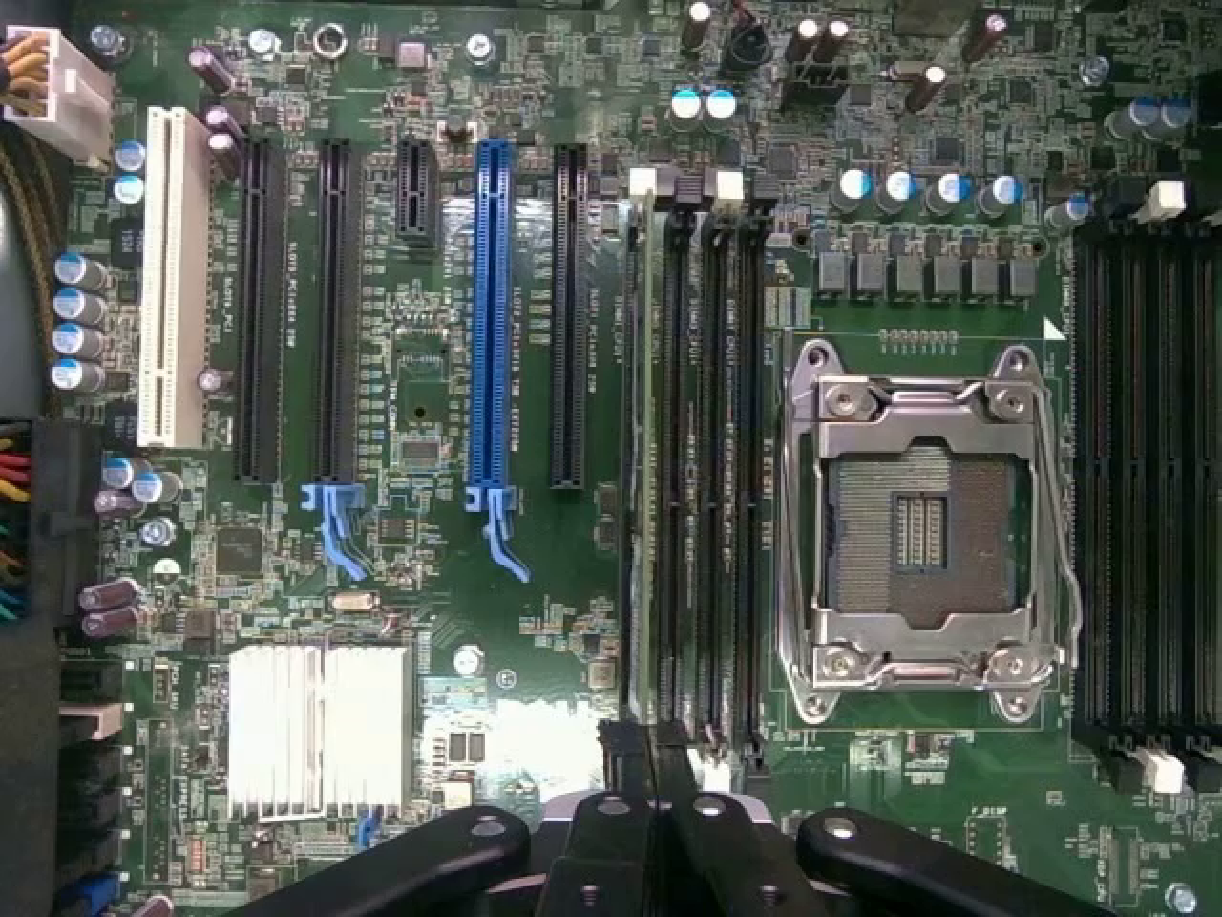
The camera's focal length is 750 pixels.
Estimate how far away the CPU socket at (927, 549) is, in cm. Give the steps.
Actual size: about 8.4 cm
Edge pixels: (927, 379), (927, 688)
Size in pixels = 688 - 379 = 309 px
Distance from the camera = focal length * actual size / size in pixels = 750 * 8.4 / 309 = 20.4 cm
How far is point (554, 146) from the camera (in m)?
0.20
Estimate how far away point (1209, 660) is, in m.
0.21
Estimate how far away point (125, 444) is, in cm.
20.0
